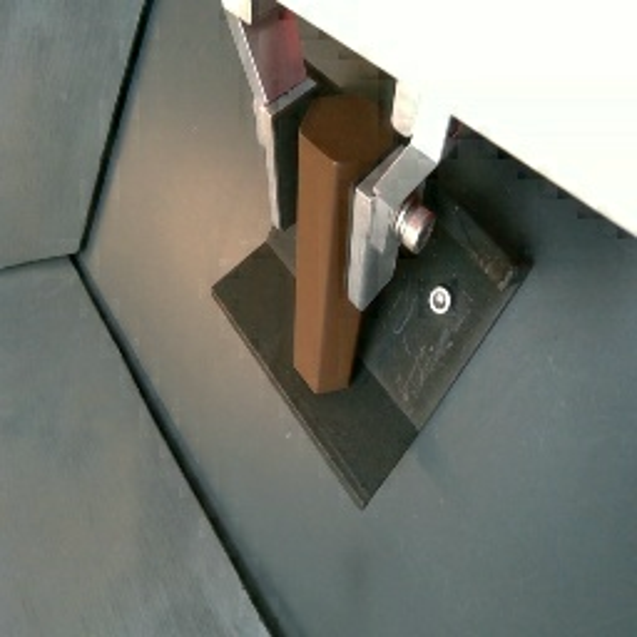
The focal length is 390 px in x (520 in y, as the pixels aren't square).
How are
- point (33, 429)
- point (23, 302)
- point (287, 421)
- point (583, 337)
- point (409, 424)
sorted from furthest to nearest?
point (23, 302)
point (33, 429)
point (287, 421)
point (409, 424)
point (583, 337)

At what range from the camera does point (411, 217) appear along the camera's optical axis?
106mm

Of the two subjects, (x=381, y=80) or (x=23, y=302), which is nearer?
(x=381, y=80)

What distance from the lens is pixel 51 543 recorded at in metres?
0.271

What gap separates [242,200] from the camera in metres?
0.251

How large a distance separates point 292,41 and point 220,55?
0.494 ft

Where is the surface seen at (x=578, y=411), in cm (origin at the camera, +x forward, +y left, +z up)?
(16.1, -11.2, -2.9)

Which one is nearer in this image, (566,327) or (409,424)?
(566,327)

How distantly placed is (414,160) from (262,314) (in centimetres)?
12.3

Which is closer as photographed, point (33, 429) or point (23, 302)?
point (33, 429)

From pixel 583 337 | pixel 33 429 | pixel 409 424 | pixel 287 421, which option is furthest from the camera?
pixel 33 429

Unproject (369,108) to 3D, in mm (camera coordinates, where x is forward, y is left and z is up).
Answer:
(131, -20, 53)

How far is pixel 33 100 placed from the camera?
0.299 meters

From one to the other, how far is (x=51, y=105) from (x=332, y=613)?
0.346 metres

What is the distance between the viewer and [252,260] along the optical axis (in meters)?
0.228

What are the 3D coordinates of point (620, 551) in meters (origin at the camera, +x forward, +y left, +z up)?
(0.156, -0.125, -0.071)

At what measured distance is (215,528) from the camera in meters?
0.286

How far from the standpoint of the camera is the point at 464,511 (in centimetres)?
18.9

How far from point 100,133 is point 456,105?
1.061 ft

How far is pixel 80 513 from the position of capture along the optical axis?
10.95 inches

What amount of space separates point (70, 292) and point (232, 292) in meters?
0.215

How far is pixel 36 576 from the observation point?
26.5 centimetres

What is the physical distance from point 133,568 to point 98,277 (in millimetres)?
191
